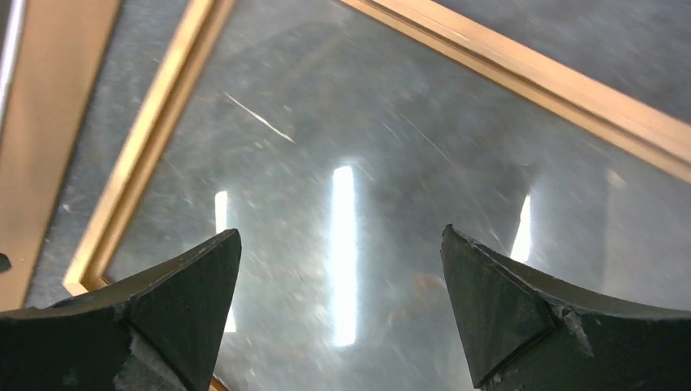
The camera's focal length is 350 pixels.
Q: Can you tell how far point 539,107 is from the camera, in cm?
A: The depth is 20.5 cm.
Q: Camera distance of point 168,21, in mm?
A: 285 mm or so.
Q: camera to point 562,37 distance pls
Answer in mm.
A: 201 mm or so.
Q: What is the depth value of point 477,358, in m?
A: Depth: 0.110 m.
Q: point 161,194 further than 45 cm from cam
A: no
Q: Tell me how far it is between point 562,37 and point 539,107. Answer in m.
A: Straight line: 0.041 m.
